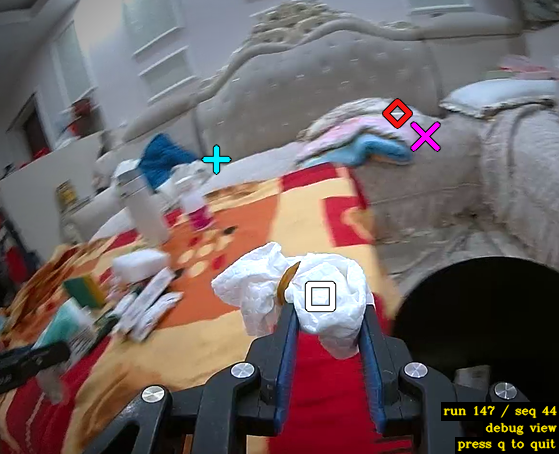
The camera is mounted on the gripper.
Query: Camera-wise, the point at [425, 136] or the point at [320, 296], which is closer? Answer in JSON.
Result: {"value": "point at [320, 296]"}
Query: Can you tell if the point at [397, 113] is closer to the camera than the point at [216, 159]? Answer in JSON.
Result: {"value": true}
